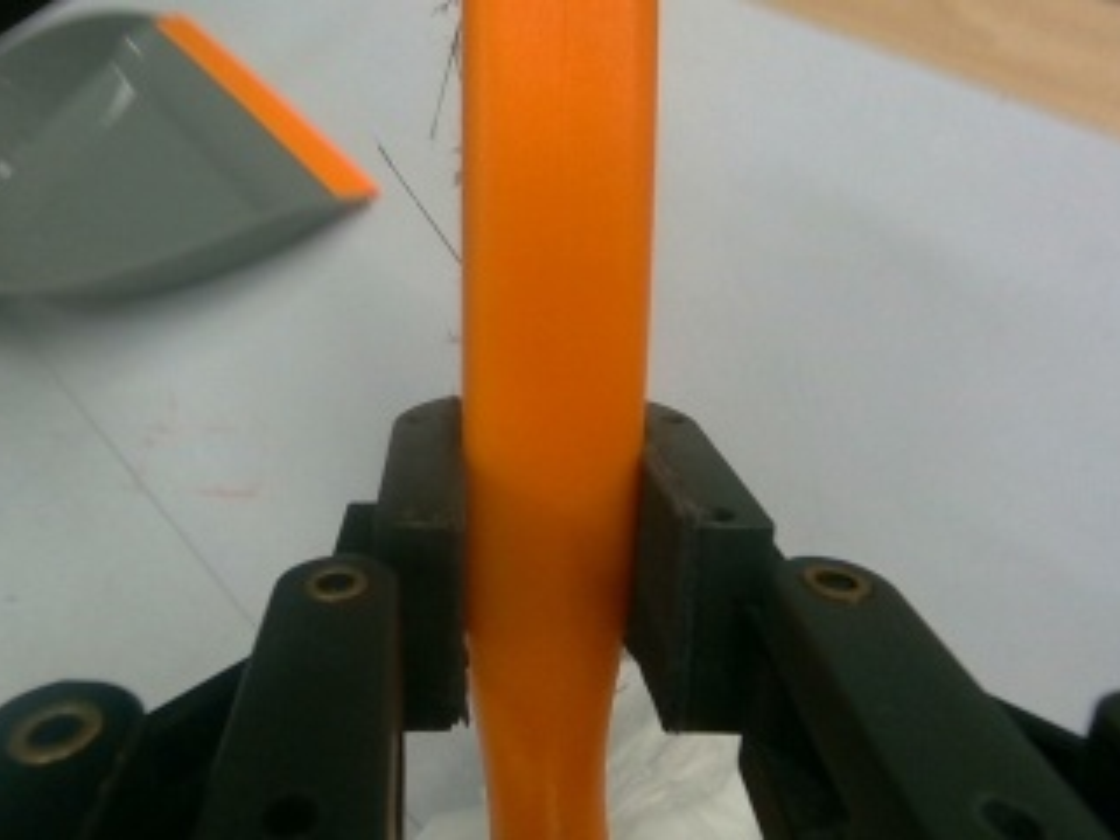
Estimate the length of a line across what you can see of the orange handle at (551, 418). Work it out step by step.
Actual span ~ 2.1 cm
Edges: (466, 417), (641, 421)
Apparent span = sqrt((641 - 466)**2 + (421 - 417)**2) = 175 px
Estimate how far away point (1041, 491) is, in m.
0.195
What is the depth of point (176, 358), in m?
0.265
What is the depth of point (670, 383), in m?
0.228
